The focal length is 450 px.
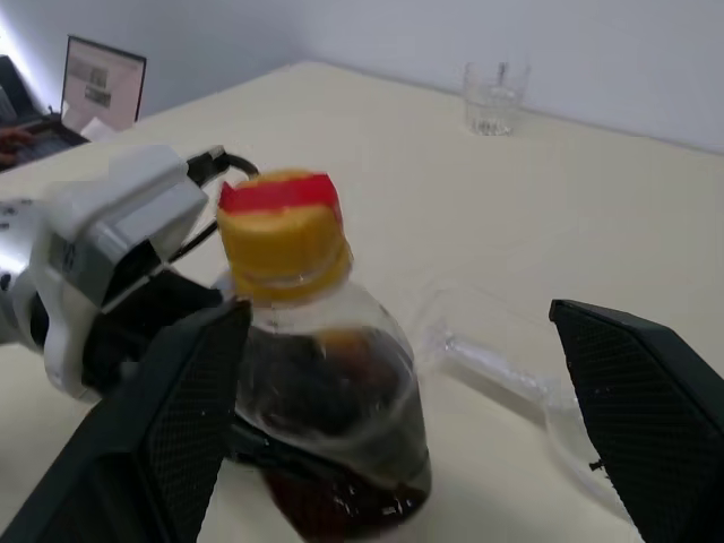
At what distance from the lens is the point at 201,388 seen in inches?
2.93

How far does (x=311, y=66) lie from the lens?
0.838 m

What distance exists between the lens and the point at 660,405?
0.068m

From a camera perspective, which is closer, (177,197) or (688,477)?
(688,477)

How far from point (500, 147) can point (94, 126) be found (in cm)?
80.1

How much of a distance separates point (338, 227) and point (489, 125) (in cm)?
53.5

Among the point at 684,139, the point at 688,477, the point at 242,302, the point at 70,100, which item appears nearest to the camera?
the point at 688,477

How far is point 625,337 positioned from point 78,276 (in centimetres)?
16.0

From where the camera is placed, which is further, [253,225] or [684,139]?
[684,139]

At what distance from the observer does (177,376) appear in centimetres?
6.7

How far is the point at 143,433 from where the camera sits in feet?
0.190

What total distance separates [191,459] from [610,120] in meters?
0.668

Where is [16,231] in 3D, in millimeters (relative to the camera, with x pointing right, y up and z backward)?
(-146, 18, -190)

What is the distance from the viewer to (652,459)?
0.230 ft

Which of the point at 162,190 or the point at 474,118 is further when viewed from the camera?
the point at 474,118

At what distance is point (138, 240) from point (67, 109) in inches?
40.29

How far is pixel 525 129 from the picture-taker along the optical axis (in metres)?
0.596

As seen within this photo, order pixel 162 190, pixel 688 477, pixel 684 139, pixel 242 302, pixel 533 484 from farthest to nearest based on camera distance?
1. pixel 684 139
2. pixel 533 484
3. pixel 162 190
4. pixel 242 302
5. pixel 688 477

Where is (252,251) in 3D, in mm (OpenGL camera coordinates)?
(-24, 5, -103)

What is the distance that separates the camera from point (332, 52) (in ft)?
2.656

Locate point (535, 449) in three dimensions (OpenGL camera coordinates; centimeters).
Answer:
(10.7, -10.7, -26.7)

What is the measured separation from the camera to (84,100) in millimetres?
911
